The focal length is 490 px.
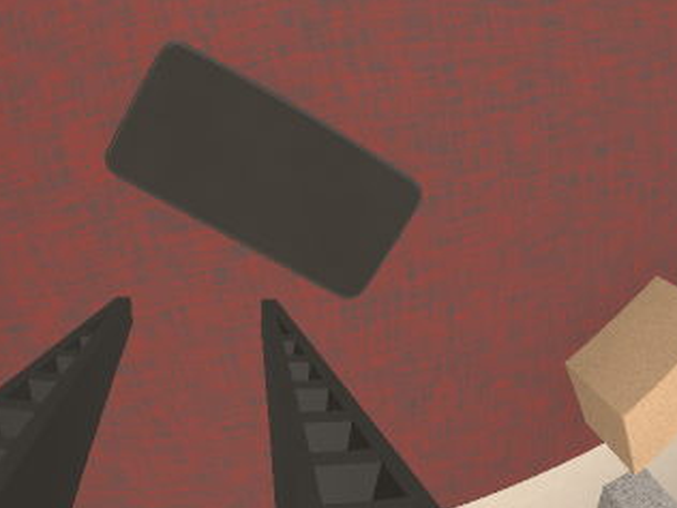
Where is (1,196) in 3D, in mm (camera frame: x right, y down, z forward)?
(-166, -28, 201)

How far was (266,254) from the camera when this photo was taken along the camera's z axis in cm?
23.2

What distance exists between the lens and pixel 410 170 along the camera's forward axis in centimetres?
24.3

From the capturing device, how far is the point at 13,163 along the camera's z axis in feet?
0.649

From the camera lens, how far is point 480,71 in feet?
0.774

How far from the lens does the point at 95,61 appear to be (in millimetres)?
193

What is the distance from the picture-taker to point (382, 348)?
0.273m

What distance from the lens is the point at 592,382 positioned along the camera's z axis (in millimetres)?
282

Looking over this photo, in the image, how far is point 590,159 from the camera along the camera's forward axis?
26.7cm

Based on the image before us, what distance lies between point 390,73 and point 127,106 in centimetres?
12.7

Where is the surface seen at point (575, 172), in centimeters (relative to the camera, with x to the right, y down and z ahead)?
(14.2, -4.5, 26.6)
